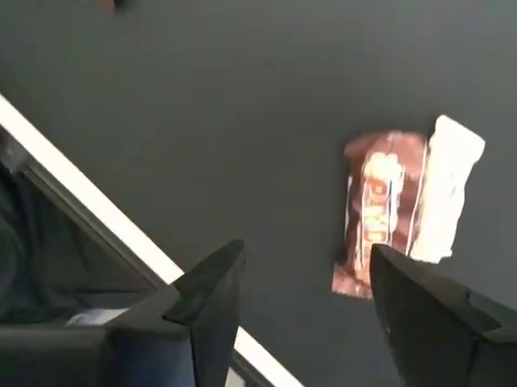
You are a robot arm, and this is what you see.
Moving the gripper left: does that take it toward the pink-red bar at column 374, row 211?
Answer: no
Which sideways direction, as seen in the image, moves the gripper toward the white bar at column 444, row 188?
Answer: right
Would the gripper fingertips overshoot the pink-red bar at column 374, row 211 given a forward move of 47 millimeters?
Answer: no
